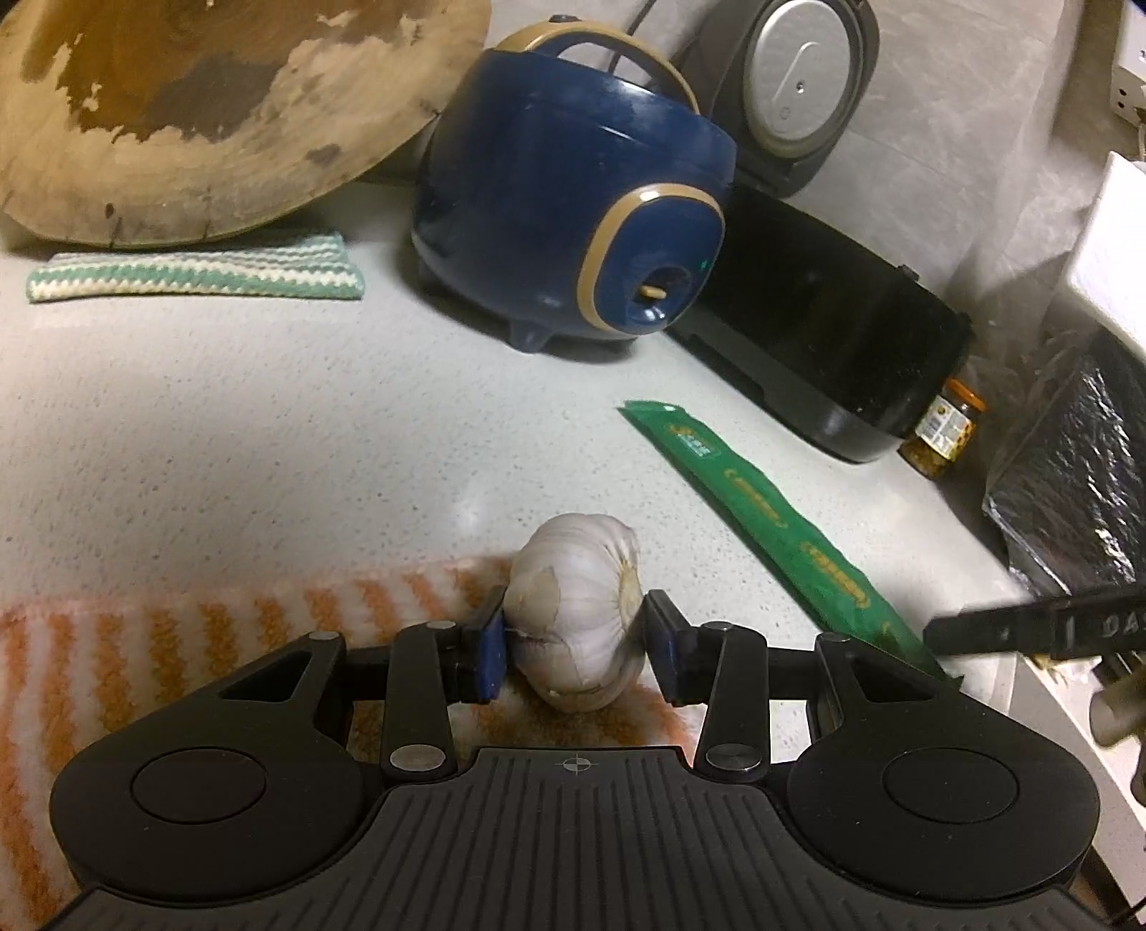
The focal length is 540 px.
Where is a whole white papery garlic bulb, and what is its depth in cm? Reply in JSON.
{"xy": [574, 586], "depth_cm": 12.8}
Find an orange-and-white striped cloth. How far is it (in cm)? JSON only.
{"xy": [165, 657], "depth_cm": 10.6}
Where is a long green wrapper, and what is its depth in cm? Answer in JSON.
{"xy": [845, 602], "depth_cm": 23.0}
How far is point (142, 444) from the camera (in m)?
0.158
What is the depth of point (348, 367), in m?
0.254
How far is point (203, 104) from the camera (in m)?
0.216
